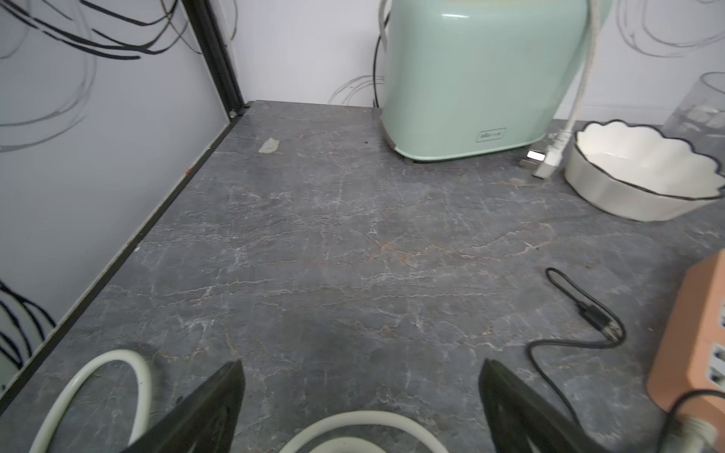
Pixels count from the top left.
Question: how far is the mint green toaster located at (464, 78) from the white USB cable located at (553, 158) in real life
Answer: 0.146 meters

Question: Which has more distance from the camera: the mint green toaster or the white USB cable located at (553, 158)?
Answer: the white USB cable

